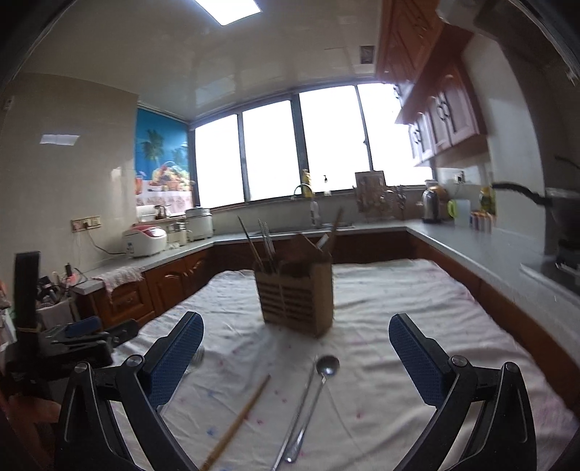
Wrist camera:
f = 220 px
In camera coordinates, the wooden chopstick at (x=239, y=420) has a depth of 8.1 inches.
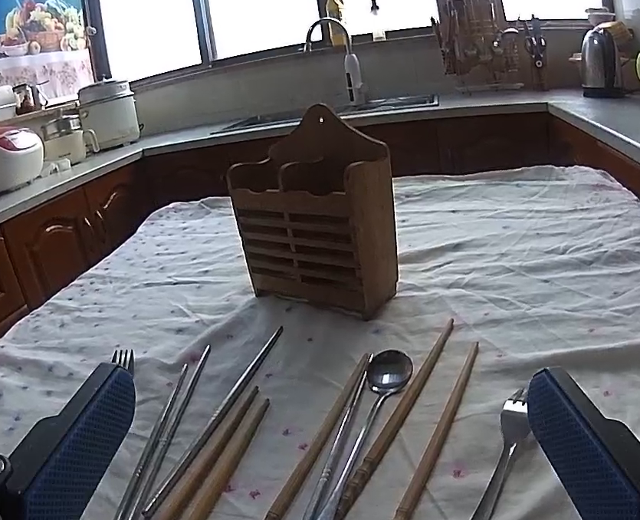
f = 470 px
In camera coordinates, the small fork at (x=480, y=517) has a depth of 8.2 inches.
